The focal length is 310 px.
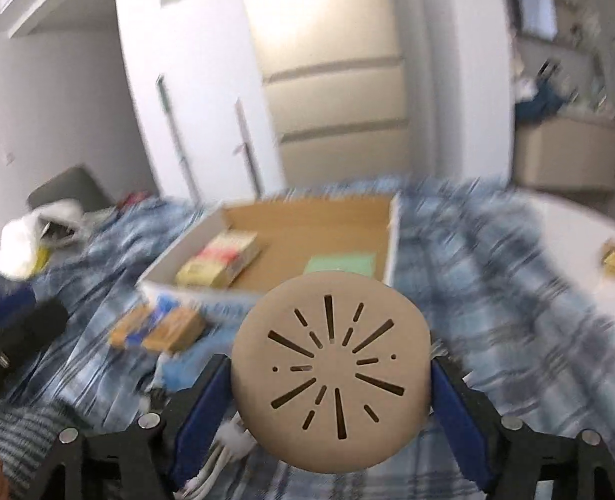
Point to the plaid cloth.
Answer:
(503, 314)

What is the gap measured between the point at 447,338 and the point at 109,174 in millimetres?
3492

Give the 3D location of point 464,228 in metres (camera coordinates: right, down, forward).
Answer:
(0.163, -0.025, 0.291)

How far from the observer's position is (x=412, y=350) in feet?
0.340

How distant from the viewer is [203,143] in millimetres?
1656

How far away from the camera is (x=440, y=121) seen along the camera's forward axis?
4.501 ft

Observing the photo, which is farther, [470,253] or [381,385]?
[470,253]

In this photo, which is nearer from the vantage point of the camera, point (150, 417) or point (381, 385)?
point (150, 417)

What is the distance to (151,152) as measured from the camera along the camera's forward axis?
1.695 metres

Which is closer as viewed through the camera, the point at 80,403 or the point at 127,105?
the point at 80,403

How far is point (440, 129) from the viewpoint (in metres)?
1.381

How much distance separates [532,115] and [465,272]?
121.8 cm

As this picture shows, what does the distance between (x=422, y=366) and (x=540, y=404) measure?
123 millimetres

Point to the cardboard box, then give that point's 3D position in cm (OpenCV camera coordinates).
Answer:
(393, 244), at (7.3, -0.5, 25.4)

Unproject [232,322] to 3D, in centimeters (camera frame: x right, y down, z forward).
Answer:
(-6.6, 6.2, 25.7)

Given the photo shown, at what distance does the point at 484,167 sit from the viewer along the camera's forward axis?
1164 millimetres

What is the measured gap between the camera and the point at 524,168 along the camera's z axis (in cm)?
115.9

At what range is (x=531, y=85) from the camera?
3.044 ft

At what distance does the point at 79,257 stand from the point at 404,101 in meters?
1.093
